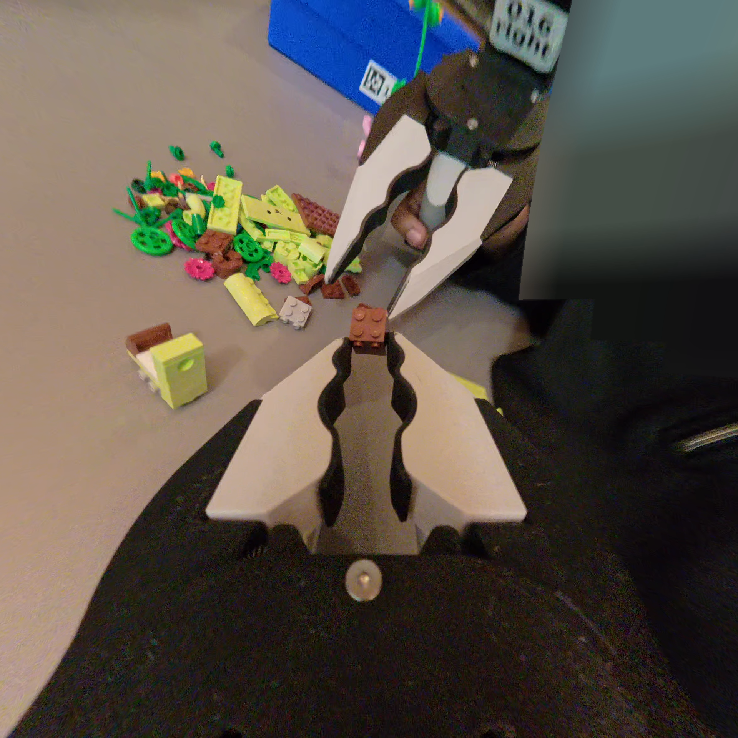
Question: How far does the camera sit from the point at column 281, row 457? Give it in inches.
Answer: About 3.0 in.

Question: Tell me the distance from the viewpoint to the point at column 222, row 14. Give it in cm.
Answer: About 35.0 cm.

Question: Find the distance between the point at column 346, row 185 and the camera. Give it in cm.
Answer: About 30.5 cm.

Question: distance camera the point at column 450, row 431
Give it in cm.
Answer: About 8.4 cm.

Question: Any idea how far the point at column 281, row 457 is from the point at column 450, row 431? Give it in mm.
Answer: About 44 mm.

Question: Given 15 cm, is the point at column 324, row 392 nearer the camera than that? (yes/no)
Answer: Yes.

